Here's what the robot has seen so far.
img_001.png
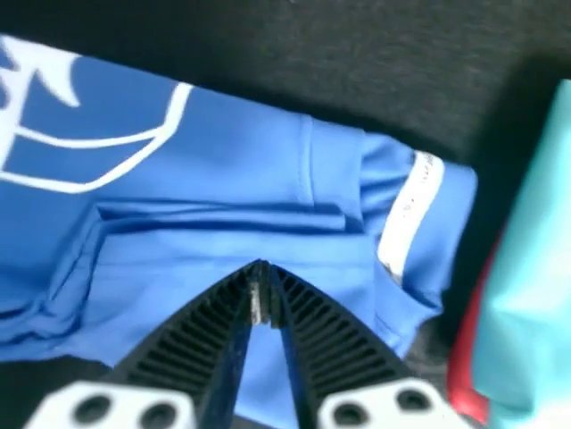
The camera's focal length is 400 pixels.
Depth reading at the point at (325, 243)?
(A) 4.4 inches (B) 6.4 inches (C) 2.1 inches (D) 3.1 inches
B
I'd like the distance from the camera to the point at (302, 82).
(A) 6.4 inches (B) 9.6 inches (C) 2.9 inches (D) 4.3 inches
A
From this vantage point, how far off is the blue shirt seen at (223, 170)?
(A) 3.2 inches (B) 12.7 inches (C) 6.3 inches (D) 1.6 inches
C
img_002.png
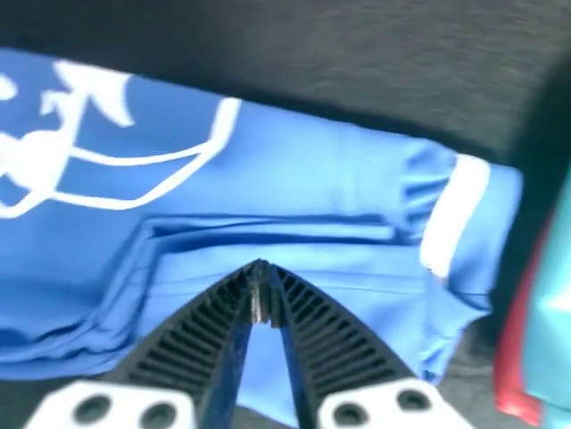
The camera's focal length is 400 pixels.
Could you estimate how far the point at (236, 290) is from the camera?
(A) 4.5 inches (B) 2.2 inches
A
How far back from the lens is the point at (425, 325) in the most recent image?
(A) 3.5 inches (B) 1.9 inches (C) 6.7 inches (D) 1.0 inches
C
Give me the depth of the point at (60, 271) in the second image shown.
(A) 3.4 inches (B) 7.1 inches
B
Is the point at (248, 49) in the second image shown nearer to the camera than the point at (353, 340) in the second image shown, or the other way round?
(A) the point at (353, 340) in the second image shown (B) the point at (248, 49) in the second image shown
A
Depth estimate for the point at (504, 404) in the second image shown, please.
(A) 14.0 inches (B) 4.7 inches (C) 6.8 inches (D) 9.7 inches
C
